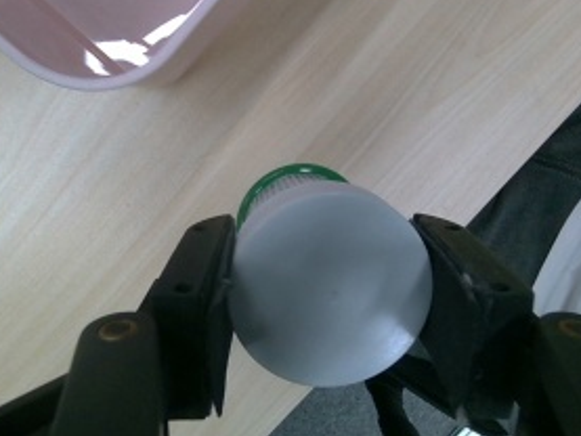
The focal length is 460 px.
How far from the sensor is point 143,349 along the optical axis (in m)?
0.06

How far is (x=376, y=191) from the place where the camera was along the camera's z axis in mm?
267

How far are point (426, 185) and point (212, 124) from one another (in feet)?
0.43

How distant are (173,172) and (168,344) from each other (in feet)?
0.58

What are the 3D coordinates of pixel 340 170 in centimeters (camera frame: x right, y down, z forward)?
(2.8, -2.7, 26.0)

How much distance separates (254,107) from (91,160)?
0.291 feet

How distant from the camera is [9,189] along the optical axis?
0.745ft

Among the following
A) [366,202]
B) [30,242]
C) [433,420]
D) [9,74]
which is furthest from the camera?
[433,420]

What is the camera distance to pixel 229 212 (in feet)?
0.83

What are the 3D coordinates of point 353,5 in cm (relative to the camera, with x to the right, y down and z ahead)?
(3.3, -11.1, 23.9)

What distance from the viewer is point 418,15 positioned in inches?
9.74

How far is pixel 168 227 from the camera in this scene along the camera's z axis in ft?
0.81

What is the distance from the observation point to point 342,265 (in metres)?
0.09

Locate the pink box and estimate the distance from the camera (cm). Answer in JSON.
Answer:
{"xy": [95, 34], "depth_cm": 21.9}

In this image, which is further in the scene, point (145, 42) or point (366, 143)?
point (366, 143)

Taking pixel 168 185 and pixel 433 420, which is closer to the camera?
pixel 168 185

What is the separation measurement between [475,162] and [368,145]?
0.226 feet

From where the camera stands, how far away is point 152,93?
229 mm
